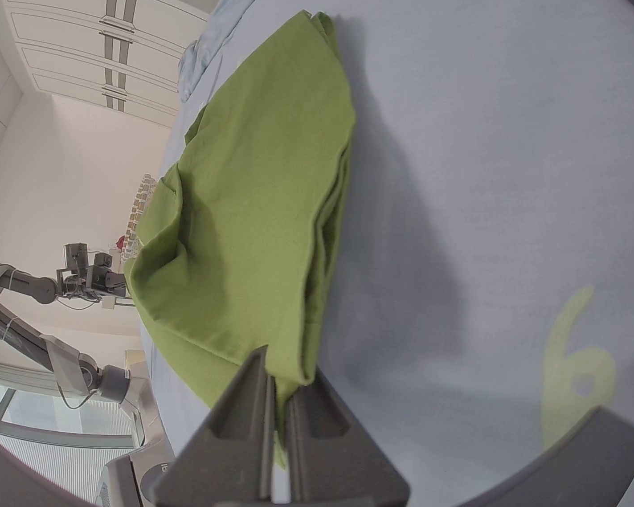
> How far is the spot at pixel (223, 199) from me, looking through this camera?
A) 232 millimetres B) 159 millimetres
B
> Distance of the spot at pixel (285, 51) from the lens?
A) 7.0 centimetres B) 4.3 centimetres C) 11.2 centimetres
C
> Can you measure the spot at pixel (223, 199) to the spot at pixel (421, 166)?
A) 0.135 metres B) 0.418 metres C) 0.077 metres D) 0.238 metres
A
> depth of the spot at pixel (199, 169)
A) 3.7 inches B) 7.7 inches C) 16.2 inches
B
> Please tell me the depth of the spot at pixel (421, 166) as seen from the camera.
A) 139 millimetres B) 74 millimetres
B
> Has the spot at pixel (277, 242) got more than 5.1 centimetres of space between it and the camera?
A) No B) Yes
B
